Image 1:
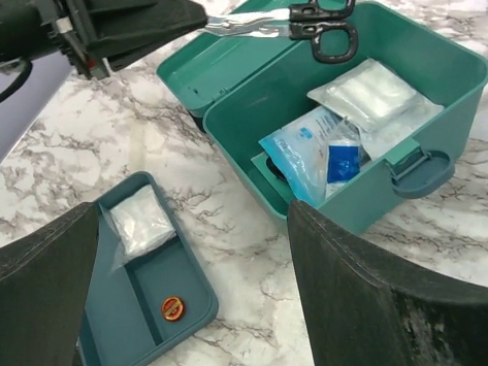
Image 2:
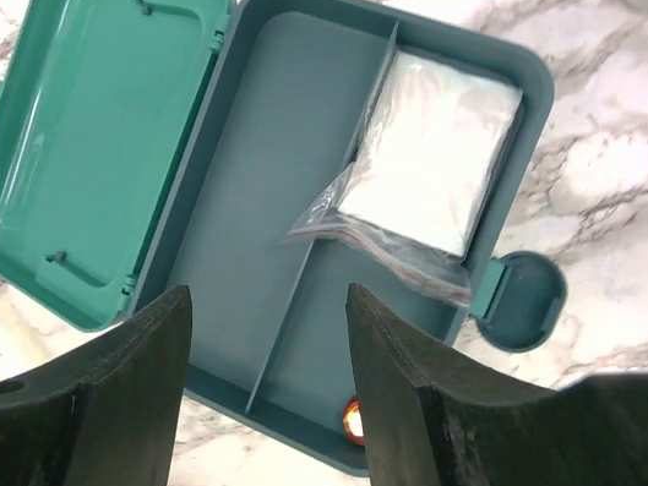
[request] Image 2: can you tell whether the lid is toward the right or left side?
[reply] Right
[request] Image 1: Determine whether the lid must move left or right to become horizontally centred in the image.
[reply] Right
